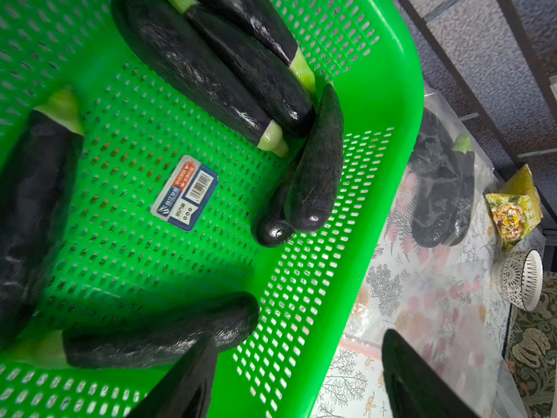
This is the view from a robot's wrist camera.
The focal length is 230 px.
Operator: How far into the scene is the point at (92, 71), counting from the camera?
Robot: The camera is 0.179m from the point at (92, 71).
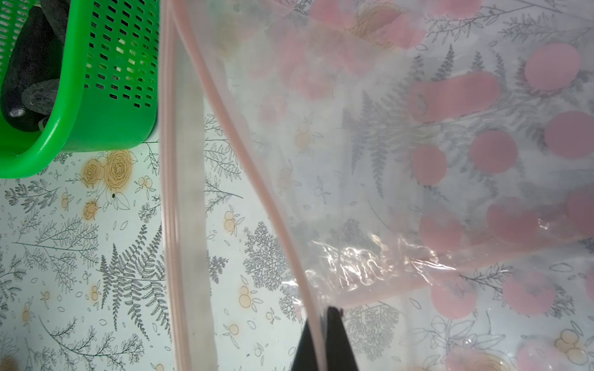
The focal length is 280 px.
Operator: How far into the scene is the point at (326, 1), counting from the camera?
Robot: The camera is 0.227m from the point at (326, 1).
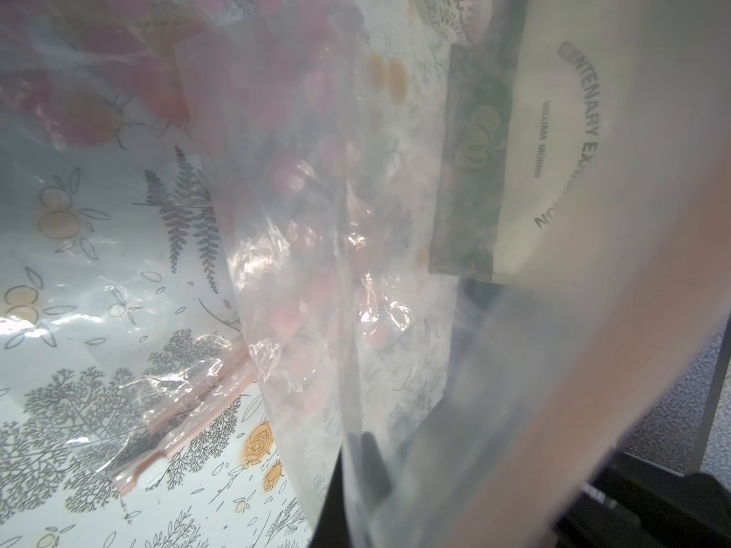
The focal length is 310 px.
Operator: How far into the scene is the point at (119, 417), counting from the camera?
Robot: The camera is 0.151m from the point at (119, 417).
